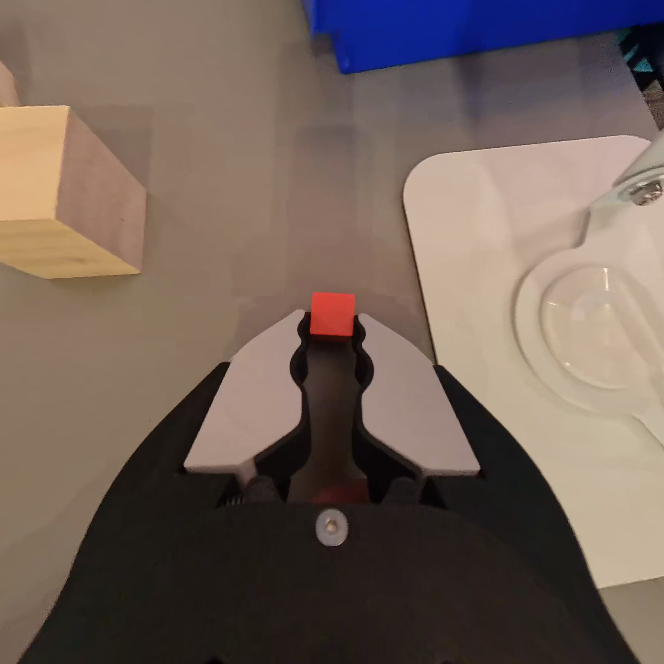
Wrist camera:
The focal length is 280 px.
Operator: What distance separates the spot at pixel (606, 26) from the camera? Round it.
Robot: 19 centimeters
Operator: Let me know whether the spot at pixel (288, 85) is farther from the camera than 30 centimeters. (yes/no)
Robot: No
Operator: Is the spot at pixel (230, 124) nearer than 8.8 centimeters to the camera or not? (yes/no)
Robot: No
